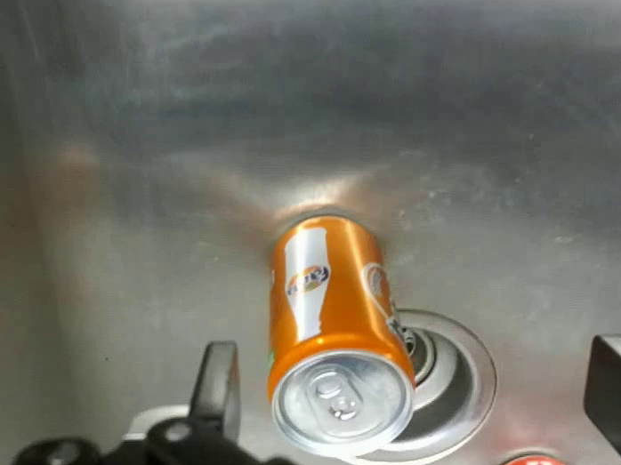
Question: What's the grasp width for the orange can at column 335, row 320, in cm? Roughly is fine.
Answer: approx. 5 cm

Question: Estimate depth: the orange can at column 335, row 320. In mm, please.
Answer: approx. 244 mm

